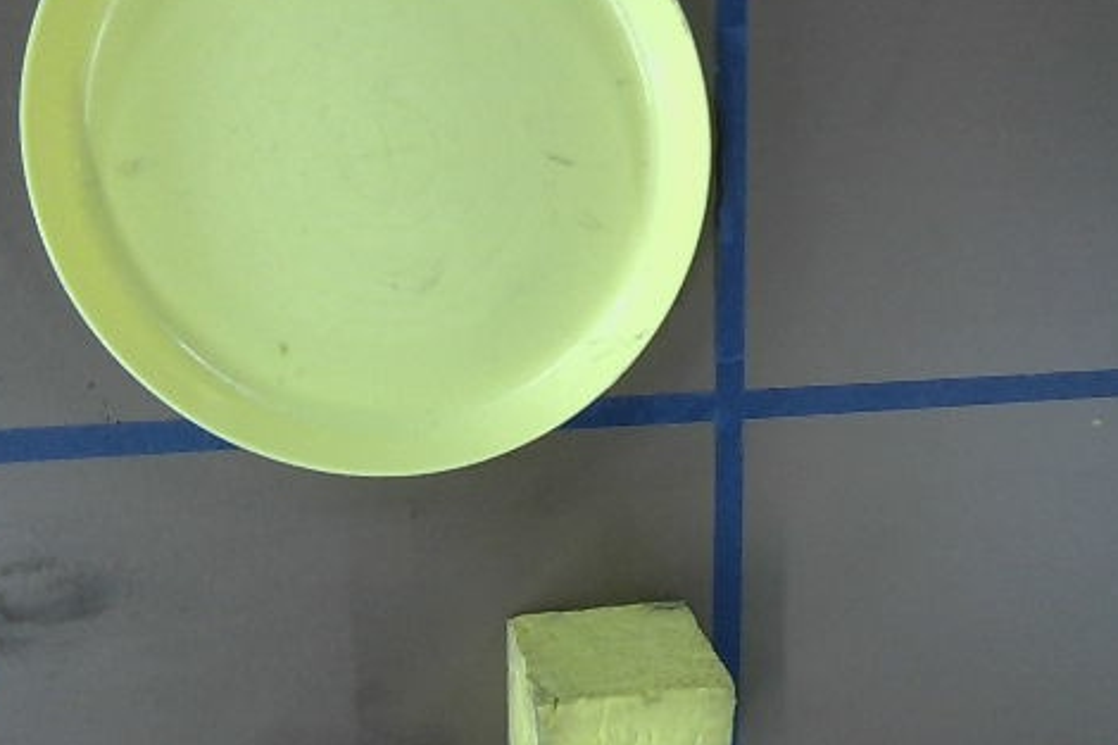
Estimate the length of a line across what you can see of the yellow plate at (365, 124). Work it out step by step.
Real size ~ 18.6 cm
Opposite edges: (22, 145), (710, 145)
Size in pixels = 710 - 22 = 688 px
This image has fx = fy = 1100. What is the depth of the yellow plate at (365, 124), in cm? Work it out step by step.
Depth = focal length * real size / size in pixels = 1100 * 18.6 / 688 = 29.7 cm
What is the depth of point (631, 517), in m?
0.36
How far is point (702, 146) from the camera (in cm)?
32.3
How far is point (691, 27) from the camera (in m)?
0.33
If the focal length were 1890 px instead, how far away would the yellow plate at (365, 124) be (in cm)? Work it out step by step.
Depth = focal length * real size / size in pixels = 1890 * 18.6 / 688 = 51.1 cm
